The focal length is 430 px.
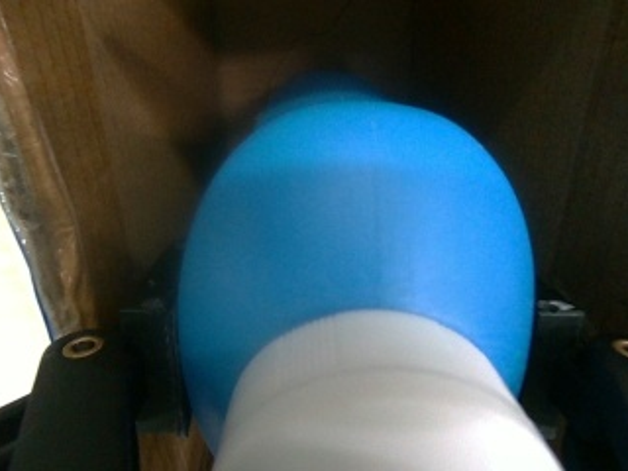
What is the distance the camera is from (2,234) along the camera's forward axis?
24.7cm

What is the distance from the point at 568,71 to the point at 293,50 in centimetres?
13.6

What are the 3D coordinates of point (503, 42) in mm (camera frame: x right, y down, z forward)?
(44, -45, 101)

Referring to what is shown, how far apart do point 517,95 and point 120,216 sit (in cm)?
10.1

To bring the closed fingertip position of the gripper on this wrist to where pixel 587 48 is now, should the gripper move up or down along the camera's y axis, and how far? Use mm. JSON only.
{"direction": "up", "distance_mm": 44}

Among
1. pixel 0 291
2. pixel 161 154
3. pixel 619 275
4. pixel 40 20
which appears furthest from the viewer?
pixel 0 291

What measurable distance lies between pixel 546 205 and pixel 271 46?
14.7 centimetres

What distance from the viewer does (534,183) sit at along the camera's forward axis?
4.21 inches

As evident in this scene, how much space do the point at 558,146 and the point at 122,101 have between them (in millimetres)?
94

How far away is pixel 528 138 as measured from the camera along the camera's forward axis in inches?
4.28

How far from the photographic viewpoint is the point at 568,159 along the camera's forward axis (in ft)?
0.309

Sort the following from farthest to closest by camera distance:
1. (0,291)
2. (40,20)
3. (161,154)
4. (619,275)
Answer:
(0,291)
(161,154)
(619,275)
(40,20)

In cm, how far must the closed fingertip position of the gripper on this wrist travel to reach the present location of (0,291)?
25.5

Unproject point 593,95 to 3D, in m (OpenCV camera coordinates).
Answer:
(0.054, -0.027, 0.086)

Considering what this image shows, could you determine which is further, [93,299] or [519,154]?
[519,154]

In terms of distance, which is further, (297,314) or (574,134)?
(574,134)

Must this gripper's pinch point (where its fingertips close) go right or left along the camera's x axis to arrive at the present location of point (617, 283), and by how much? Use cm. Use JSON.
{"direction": "right", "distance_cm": 4.8}

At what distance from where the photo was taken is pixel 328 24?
0.197 m

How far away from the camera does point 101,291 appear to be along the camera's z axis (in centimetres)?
6.4

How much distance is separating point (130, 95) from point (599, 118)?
95mm

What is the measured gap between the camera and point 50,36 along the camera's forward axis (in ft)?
0.197

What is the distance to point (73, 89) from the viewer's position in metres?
0.066

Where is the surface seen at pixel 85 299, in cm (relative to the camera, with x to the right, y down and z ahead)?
(-3.6, 1.0, 6.5)

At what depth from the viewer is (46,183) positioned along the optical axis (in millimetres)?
58

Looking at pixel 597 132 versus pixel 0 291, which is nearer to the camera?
pixel 597 132

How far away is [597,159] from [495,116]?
1.12 inches

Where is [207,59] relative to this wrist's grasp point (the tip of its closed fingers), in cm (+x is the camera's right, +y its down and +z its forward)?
(-4.6, -8.1, 6.0)
